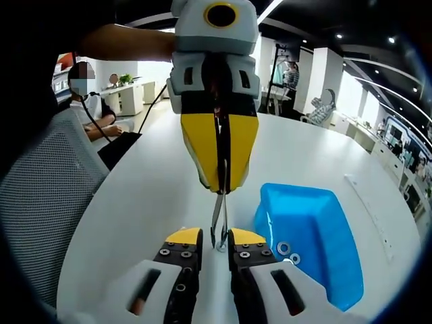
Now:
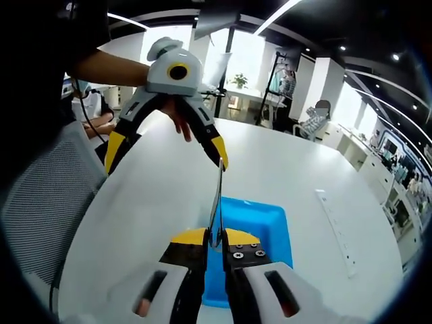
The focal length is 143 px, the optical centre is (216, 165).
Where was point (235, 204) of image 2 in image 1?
[283, 189]
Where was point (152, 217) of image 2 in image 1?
[170, 221]
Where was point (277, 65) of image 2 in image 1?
[277, 57]
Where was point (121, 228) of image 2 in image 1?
[126, 239]
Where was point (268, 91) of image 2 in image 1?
[272, 84]
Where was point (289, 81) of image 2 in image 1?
[292, 73]
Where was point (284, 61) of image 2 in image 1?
[284, 52]
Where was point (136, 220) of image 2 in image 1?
[146, 226]
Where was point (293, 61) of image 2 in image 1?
[293, 52]
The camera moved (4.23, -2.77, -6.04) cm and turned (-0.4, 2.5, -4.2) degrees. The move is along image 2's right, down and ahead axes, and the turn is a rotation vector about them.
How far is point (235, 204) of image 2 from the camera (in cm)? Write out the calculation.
In image 1: (283, 189)
Lens distortion: too large to triangulate
Estimated depth ≈ 22.7 cm
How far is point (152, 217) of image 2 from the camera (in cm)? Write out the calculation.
In image 1: (170, 221)
Lens distortion: too large to triangulate
Estimated depth ≈ 22.4 cm
